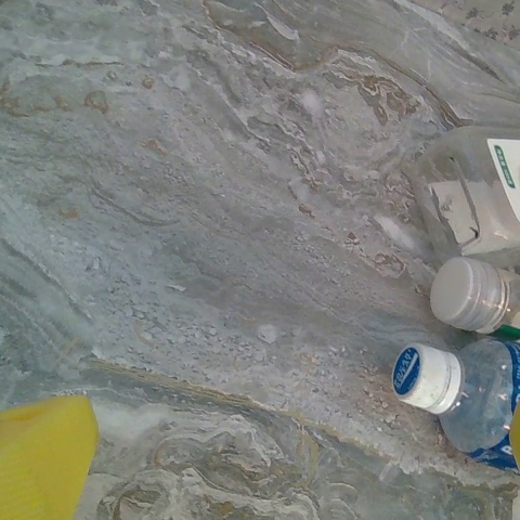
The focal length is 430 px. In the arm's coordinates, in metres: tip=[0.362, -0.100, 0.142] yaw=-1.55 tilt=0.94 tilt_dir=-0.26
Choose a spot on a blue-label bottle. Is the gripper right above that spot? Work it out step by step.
Blue-label bottle: pixel (485, 397)
Going straight down, the gripper lands at: (210, 443)
Error right in the image ≈ 0.122 m
Error up in the image ≈ 0.019 m
Image right, in the arm's axes = (cos(yaw), sin(yaw)) = (cos(-1.55), sin(-1.55)) = (0.021, -1.000)
Image up, in the arm's axes = (-sin(yaw), cos(yaw)) = (1.000, 0.021)
Move = error right × image right + error up × image up = 0.122 × (0.021, -1.000) + 0.019 × (1.000, 0.021) = (0.022, -0.122) m
Goal = tip + move = (0.362, -0.100) + (0.022, -0.122) = (0.384, -0.222) m
Length of the move = √(0.022² + (-0.122)²) = 0.124 m
Lined up (within 0.02 m)? 0.124 ≥ 0.02, so no
